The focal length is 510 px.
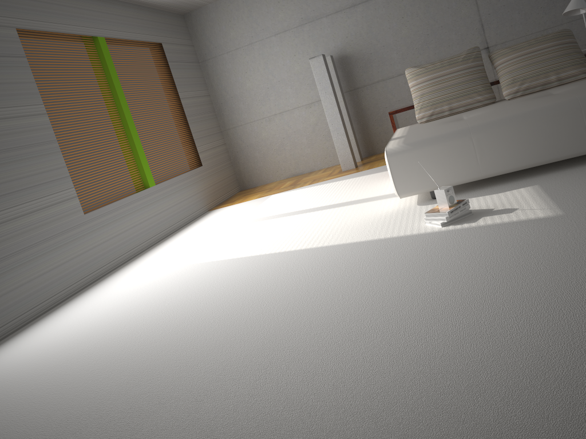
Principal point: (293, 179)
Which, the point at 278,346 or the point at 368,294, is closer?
the point at 278,346

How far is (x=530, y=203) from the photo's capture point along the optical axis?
10.8 feet

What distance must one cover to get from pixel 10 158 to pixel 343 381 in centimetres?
384

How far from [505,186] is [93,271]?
3922 mm

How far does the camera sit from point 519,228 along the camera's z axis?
2.90 metres

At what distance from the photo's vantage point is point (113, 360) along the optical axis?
9.28 feet

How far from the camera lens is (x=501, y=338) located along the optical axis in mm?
1864

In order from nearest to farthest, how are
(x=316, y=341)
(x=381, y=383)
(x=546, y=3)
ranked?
(x=381, y=383), (x=316, y=341), (x=546, y=3)

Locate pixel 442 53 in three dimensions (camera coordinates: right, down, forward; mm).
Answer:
(2230, -1881, 7566)

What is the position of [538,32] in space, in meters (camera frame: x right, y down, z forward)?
(3.48, -2.08, 7.17)

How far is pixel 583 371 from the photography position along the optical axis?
1.55 meters

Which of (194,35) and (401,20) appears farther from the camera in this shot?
(194,35)

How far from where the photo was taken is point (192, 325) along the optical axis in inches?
118

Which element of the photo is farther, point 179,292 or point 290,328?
point 179,292

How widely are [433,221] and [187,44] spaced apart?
615 cm

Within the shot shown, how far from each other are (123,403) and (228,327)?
0.68 metres

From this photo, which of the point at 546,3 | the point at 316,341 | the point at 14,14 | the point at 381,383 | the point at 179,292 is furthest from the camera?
the point at 546,3

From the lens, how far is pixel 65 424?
2247mm

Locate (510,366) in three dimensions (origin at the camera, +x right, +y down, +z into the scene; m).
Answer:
(0.72, 0.62, 1.68)

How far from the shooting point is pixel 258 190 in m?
8.17

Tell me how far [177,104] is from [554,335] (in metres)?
7.01

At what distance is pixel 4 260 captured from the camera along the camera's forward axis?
4163 millimetres

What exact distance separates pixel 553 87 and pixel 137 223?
4.64 m
